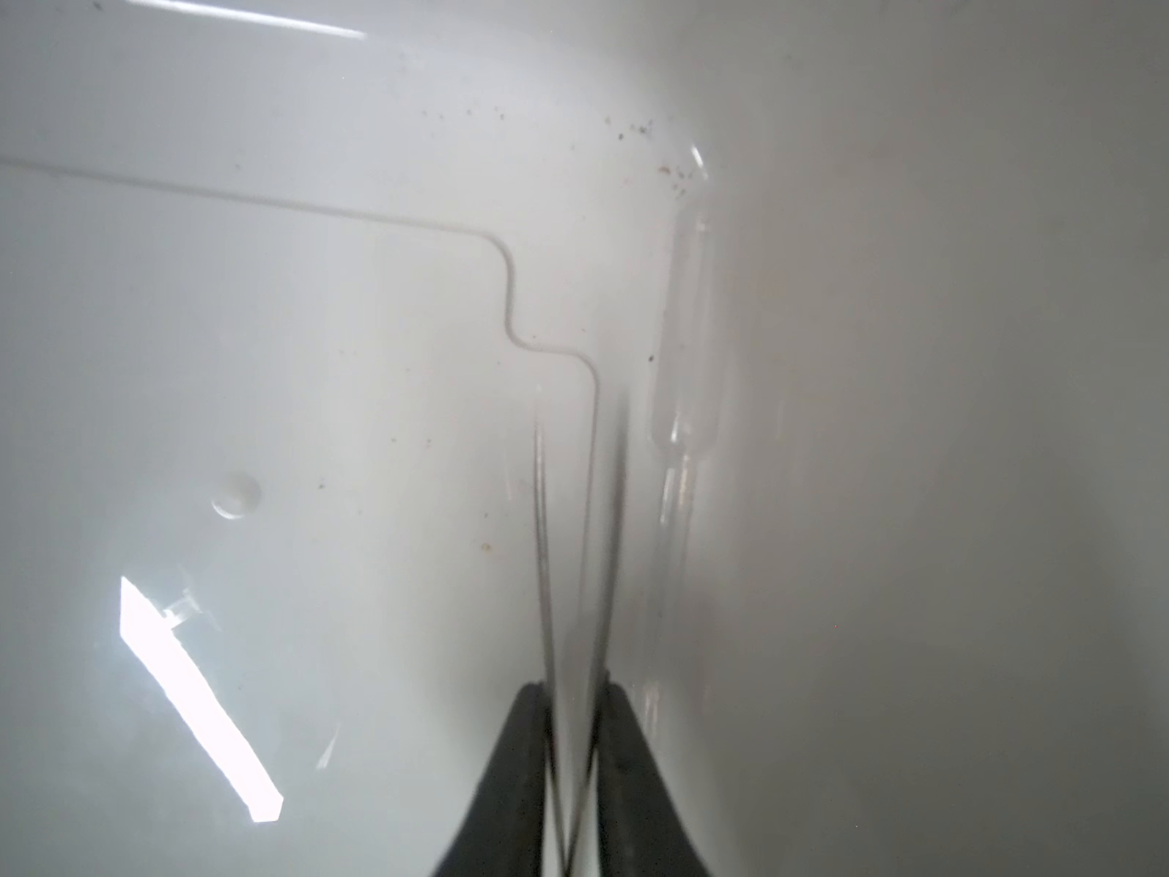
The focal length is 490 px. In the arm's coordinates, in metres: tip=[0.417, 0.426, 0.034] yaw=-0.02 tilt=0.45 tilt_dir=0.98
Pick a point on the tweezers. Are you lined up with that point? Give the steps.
Tweezers: pixel (542, 534)
Spot straight below the gripper: (547, 660)
Gap right in the image ≈ -0.001 m
Gap up in the image ≈ 0.026 m
Image right, in the arm's axes = (cos(yaw), sin(yaw)) = (cos(-0.02), sin(-0.02)) = (1.000, -0.020)
Image up, in the arm's axes = (-sin(yaw), cos(yaw)) = (0.020, 1.000)
Move = gap right × image right + gap up × image up = -0.001 × (1.000, -0.020) + 0.026 × (0.020, 1.000) = (0.000, 0.026) m
Goal = tip + move = (0.417, 0.426) + (0.000, 0.026) = (0.417, 0.452) m
Length of the move = √(0.000² + 0.026²) = 0.026 m
Lined up (within 0.02 m)? 0.026 ≥ 0.02, so no
